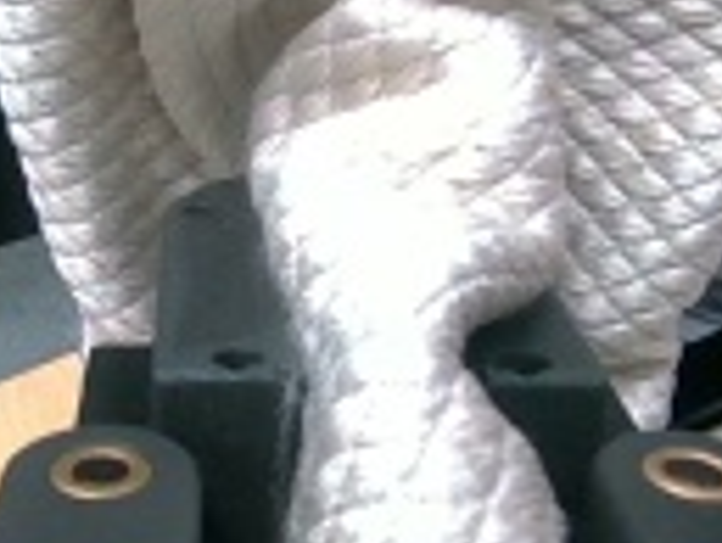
Operator: Relative to the camera, is the spot at pixel (x=635, y=271) farther off than the spot at pixel (x=109, y=484)?
Robot: yes
Operator: How far does the spot at pixel (x=361, y=271) lie from the point of view of this shot? Roughly is fine.
Robot: Maybe 9 cm.
Operator: Estimate depth: the spot at pixel (x=512, y=187). Roughly is fine.
Robot: Its depth is about 9 cm.
Operator: What depth does the camera see the spot at pixel (x=640, y=282) at? Roughly is fine.
Robot: I'd estimate 11 cm.
Operator: Guess how far the spot at pixel (x=685, y=209) is from the lens. Roughly is fine.
Robot: Around 11 cm.
